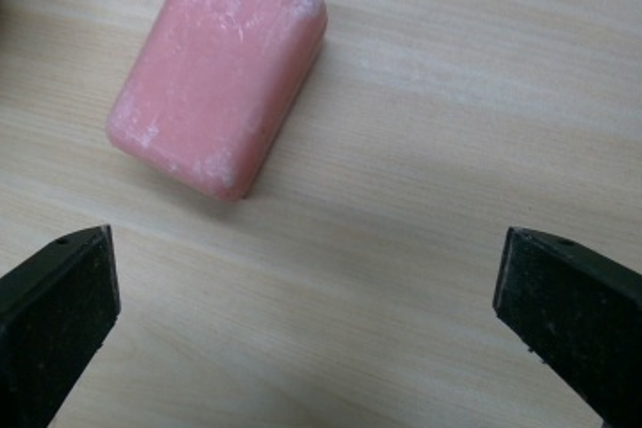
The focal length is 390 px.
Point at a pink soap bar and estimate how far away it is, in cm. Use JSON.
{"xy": [230, 49], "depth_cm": 12.8}
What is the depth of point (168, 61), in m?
0.131
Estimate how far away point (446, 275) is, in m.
0.140
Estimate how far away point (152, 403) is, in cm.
15.8
